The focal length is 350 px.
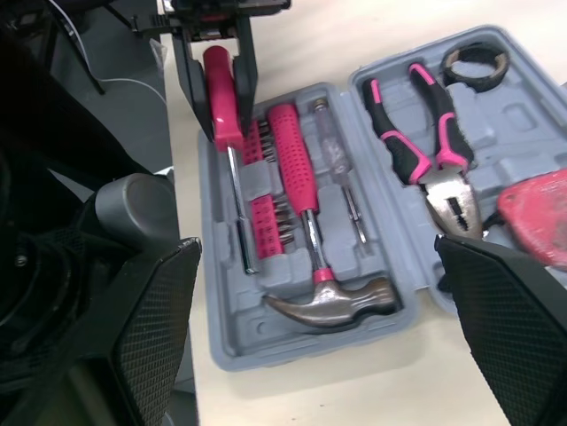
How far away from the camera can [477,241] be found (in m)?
0.08

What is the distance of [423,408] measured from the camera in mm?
173

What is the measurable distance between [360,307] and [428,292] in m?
0.04

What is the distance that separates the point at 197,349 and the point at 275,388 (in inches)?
2.20

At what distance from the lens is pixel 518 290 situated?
0.213 feet

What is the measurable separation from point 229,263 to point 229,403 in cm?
8.3

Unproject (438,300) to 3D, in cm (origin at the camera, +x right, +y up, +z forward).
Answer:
(8.2, -4.5, 18.4)

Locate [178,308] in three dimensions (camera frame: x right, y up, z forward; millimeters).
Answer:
(-25, -22, 81)

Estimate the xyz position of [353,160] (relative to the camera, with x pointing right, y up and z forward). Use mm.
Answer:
(47, 37, 236)

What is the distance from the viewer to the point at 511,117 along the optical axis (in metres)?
0.23

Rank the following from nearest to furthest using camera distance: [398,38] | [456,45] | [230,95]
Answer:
[230,95] < [456,45] < [398,38]

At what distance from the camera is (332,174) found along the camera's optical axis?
24.2 cm

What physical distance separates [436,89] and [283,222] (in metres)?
0.14

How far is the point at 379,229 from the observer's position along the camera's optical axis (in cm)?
21.0

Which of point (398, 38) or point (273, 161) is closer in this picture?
point (273, 161)

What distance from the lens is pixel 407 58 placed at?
0.27 m

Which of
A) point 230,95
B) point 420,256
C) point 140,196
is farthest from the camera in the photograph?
point 140,196

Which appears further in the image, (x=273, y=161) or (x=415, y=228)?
(x=273, y=161)

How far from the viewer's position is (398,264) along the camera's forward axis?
0.649ft

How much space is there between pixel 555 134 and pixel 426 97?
82 millimetres

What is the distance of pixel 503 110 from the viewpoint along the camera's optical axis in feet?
0.77

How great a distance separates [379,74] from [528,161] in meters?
0.12

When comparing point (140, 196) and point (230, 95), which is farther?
point (140, 196)
